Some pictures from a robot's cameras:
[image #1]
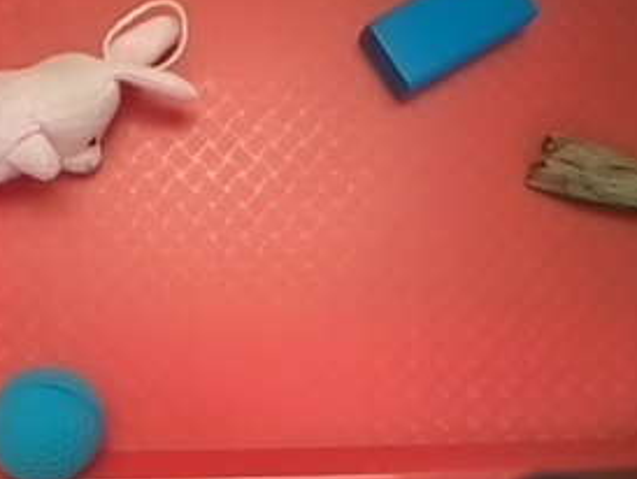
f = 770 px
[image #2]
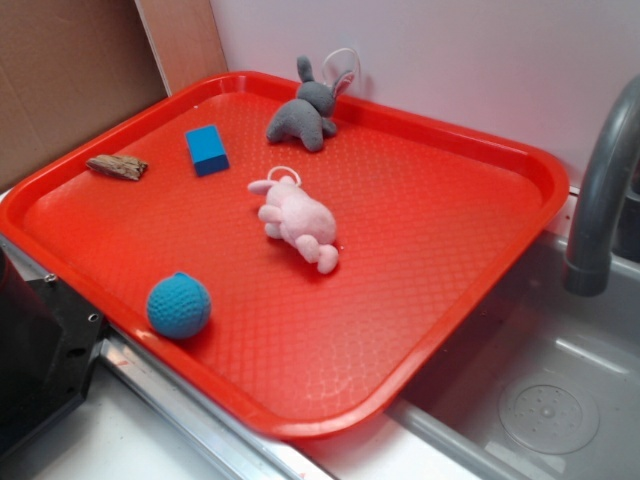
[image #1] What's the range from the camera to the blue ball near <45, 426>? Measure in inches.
9.5
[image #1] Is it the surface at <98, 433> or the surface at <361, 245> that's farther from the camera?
surface at <361, 245>
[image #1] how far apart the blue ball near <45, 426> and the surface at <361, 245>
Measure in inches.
5.2
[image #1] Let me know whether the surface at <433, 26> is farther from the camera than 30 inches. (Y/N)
N
